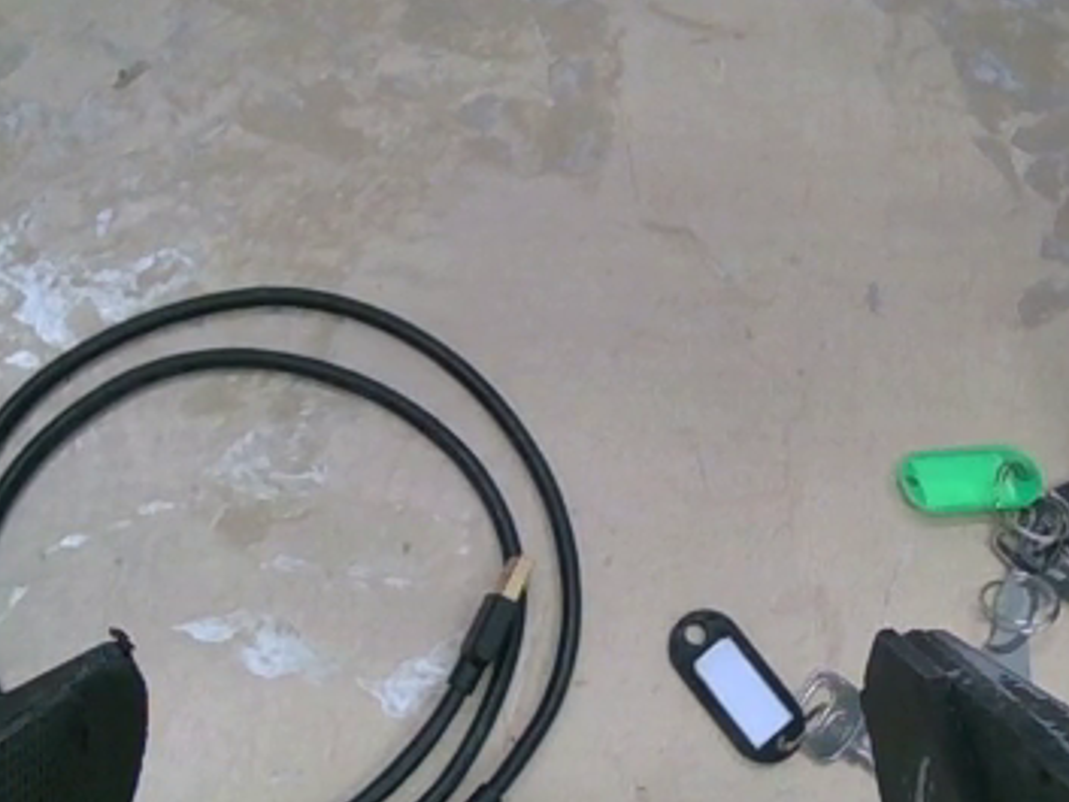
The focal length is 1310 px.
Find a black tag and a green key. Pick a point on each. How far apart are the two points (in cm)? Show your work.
Black tag: at (713, 655), depth: about 36.8 cm
Green key: at (964, 479), depth: about 40.3 cm
Gap in the image plane: about 9.5 cm
Depth gap = 40.3 - 36.8 = 3.5 cm
Total distance = sqrt(gap in the image plane^2 + depth gap^2) = sqrt(9.5^2 + 3.5^2) = 10.1 cm
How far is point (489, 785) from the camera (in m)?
0.340
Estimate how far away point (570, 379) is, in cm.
38.9
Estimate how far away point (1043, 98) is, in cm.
46.6
